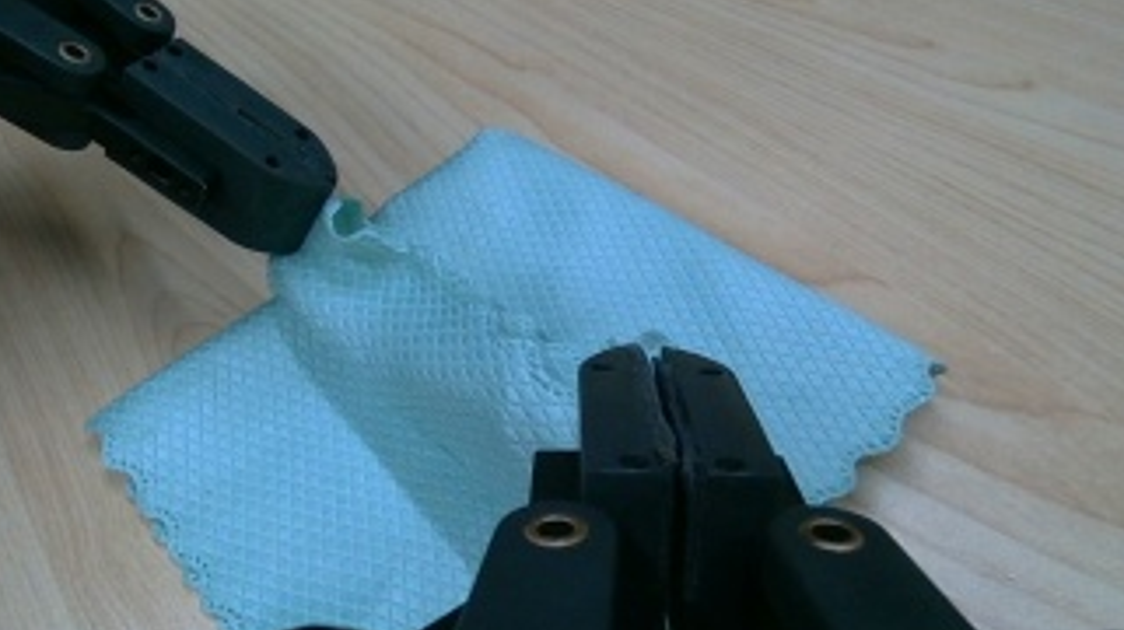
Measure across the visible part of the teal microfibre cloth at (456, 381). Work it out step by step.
Physical size ≈ 14.7 cm
Edge pixels: (131, 489), (779, 275)
Size in the image = √((779 - 131)² + (489 - 275)²) = 682 px
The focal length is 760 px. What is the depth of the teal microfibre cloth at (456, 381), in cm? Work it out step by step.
Depth = focal length · physical size / size in the image = 760 · 14.7 / 682 = 16.4 cm
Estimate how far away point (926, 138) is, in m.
0.21
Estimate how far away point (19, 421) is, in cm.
17.4
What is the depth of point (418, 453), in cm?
14.4
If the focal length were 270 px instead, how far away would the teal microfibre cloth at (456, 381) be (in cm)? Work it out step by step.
Depth = focal length · physical size / size in the image = 270 · 14.7 / 682 = 5.8 cm
